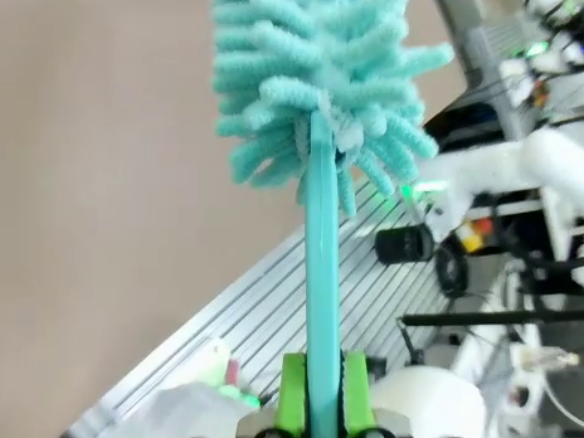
- What's the distance from my viewpoint to the point at x=526, y=434?
- 93.3 centimeters.
- depth from camera for the point at x=306, y=15
- 12.7 centimeters.
- Tell me the distance from the viewpoint to the point at x=287, y=277.
- 75.8 centimeters.
